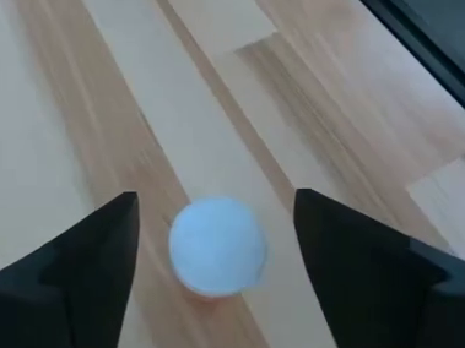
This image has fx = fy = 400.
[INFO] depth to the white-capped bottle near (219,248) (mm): 106
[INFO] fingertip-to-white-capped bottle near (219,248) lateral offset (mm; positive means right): 1
